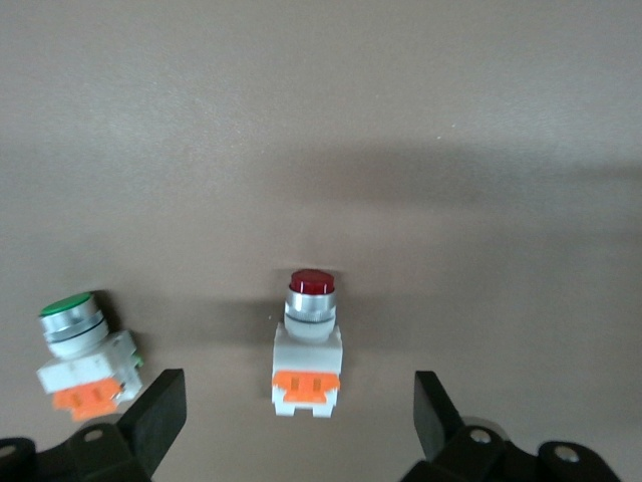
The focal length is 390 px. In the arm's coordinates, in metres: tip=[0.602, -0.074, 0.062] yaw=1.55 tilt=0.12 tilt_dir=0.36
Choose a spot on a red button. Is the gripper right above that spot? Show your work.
Red button: at (308, 341)
Spot straight below the gripper: (301, 348)
Offset right in the image: about 0.004 m
Offset up in the image: about 0.002 m
Image right, in the arm's axes = (cos(yaw), sin(yaw)) = (cos(1.55), sin(1.55)) = (0.021, 1.000)
Image up, in the arm's axes = (-sin(yaw), cos(yaw)) = (-1.000, 0.021)
Move = offset right * image right + offset up * image up = 0.004 * (0.021, 1.000) + 0.002 * (-1.000, 0.021) = (-0.002, 0.004) m
Target = tip + move = (0.602, -0.074) + (-0.002, 0.004) = (0.600, -0.070) m
Distance to move = sqrt((-0.002)^2 + 0.004^2) = 0.004 m
Lined up (within 0.02 m)? 0.004 < 0.02, so yes
